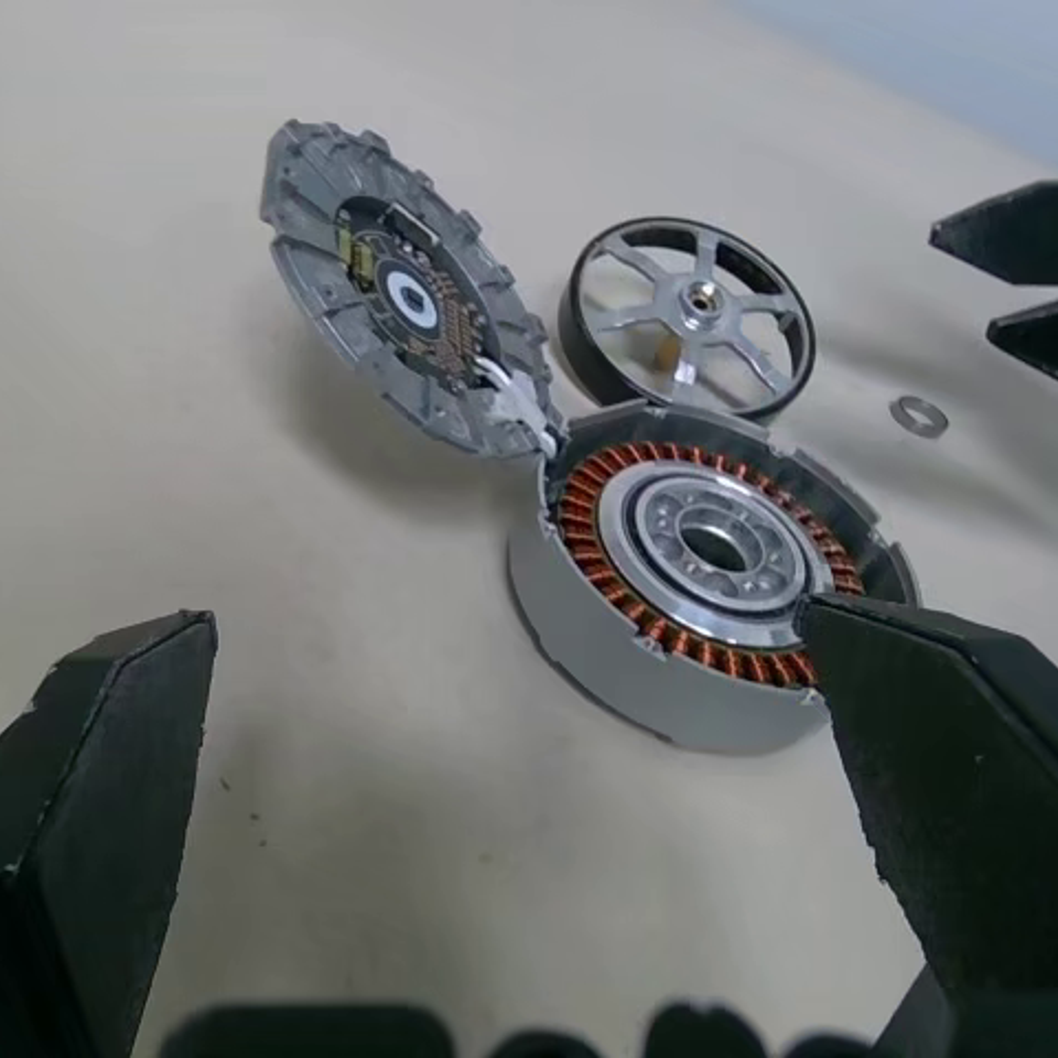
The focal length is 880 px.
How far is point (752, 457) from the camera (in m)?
0.200
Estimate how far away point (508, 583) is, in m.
0.186
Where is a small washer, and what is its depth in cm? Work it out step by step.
Position in the image: (915, 411)
Endpoints: (892, 403), (945, 430)
Size in pixels = √((945 − 892)² + (430 − 403)²) = 59 px
Physical size ≈ 1.8 cm
Depth = focal length × physical size ÷ size in pixels = 880 × 1.8 ÷ 59 = 26.8 cm
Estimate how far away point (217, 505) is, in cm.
17.9
